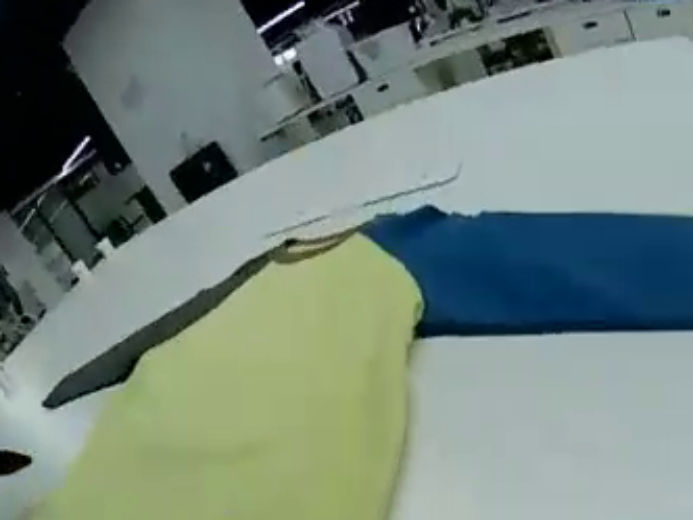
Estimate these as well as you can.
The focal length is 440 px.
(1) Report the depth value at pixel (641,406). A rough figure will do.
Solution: Close to 148 millimeters.
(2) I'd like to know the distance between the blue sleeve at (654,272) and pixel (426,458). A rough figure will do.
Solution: Just about 164 millimeters.
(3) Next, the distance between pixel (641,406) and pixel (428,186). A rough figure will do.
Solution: approx 358 millimeters
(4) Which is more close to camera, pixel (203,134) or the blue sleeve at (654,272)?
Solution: I'd say the blue sleeve at (654,272).
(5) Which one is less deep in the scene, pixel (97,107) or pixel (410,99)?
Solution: Pixel (410,99) is the nearer one.
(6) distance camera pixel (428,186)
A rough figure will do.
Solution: Roughly 476 millimeters from the viewpoint.
